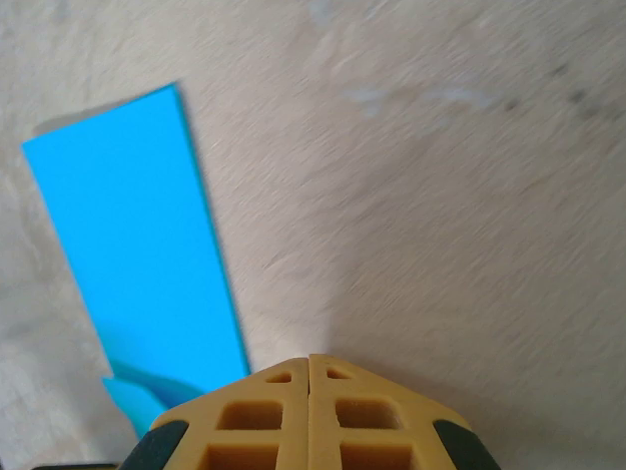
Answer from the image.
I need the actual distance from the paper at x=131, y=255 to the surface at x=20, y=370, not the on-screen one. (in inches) Somewhere around 9.9 inches.
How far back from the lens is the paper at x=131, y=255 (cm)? The depth is 14.2 centimeters.
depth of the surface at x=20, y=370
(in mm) It's 306 millimeters away.
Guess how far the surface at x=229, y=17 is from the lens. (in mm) Approximately 84 millimeters.
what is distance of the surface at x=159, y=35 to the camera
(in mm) It's roughly 98 millimeters from the lens.
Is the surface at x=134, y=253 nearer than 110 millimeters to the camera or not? No
